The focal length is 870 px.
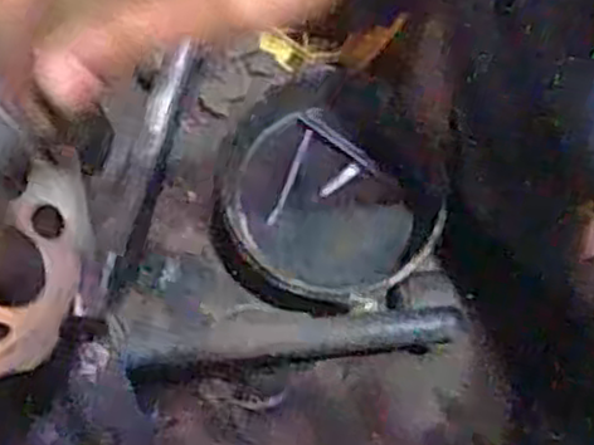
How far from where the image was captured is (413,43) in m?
0.774

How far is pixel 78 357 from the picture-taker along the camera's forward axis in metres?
0.743

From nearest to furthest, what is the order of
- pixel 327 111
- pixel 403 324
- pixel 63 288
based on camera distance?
pixel 63 288
pixel 403 324
pixel 327 111

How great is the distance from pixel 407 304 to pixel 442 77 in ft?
0.675

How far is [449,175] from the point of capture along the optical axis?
0.797 m

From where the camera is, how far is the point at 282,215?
2.654 ft

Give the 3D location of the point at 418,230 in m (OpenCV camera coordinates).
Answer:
(0.109, 0.007, 0.797)

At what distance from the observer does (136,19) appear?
9.47 inches

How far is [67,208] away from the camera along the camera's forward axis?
1.078 feet

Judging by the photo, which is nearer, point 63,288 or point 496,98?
point 63,288

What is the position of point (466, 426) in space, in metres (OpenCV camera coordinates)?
(0.149, 0.180, 0.782)

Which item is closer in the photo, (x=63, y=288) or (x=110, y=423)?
(x=63, y=288)

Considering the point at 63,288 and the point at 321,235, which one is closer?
the point at 63,288

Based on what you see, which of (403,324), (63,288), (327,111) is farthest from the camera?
(327,111)

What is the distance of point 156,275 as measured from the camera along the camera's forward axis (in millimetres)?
787

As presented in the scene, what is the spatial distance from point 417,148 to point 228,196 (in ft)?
0.587

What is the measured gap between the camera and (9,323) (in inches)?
11.69

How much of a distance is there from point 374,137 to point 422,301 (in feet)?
0.526

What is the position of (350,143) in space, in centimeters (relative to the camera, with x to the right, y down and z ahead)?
(4.9, -7.2, 80.6)

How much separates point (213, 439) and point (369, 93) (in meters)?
0.336

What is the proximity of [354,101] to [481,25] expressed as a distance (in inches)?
5.04

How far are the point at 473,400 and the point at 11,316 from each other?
567mm

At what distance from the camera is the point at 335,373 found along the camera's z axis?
2.609 ft
